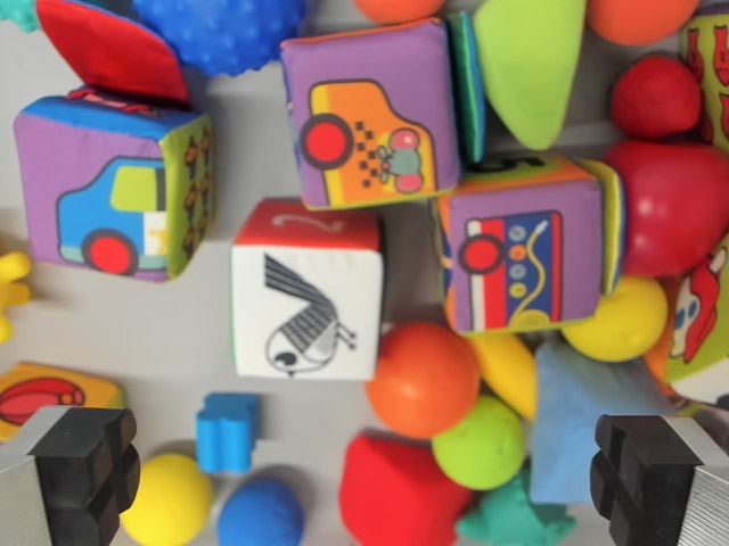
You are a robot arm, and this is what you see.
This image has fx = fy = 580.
the lime green ball located at [480, 454] est. width = 2 inches
